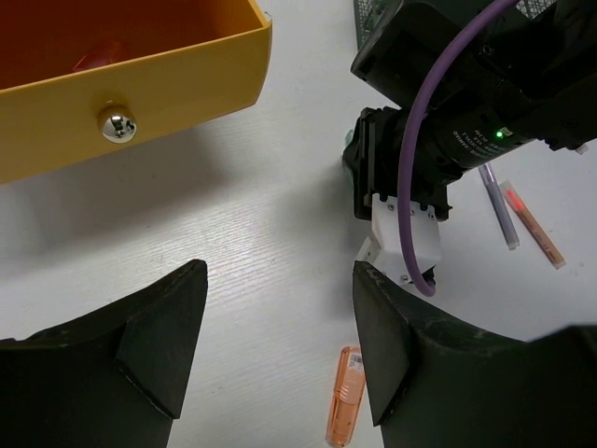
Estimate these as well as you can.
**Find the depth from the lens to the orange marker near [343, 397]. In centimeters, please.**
32.8 centimeters

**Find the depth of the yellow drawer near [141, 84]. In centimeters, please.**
21.8 centimeters

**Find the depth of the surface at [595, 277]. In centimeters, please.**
44.0 centimeters

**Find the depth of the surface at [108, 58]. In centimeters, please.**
26.0 centimeters

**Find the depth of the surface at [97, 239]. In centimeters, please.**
33.5 centimeters

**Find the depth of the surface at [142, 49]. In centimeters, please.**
29.2 centimeters

